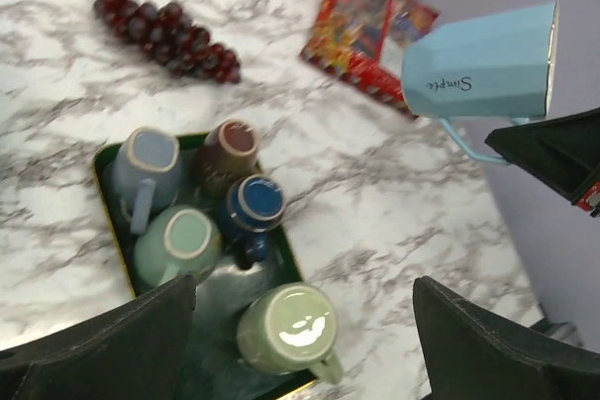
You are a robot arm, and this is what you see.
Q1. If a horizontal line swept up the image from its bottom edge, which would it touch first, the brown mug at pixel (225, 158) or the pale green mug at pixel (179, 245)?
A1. the pale green mug

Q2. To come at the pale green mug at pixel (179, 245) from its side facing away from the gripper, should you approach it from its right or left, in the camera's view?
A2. left

